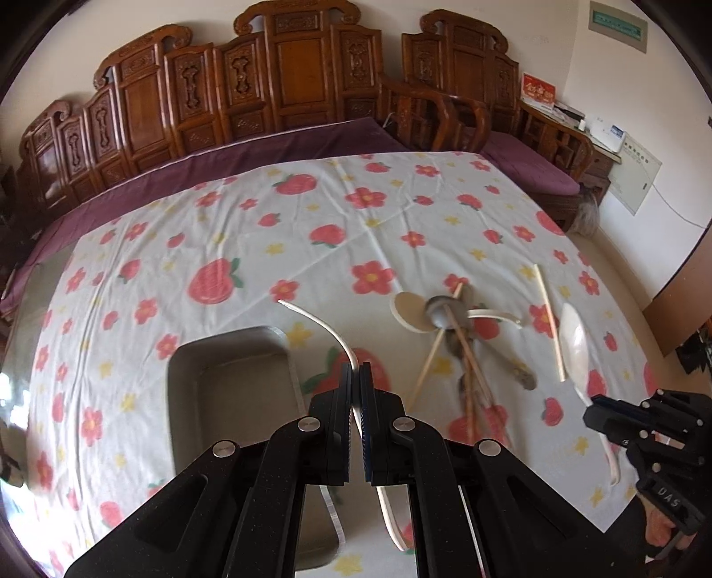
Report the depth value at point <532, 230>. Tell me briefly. Close to 0.420m.
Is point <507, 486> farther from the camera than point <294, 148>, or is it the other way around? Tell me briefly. Point <294, 148> lies farther out.
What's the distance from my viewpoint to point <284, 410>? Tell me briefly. 0.240m from the camera.
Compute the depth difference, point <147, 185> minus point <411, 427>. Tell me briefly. 0.665m, approximately.
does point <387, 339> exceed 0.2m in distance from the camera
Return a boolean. True
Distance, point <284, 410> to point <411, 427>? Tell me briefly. Around 0.194m.
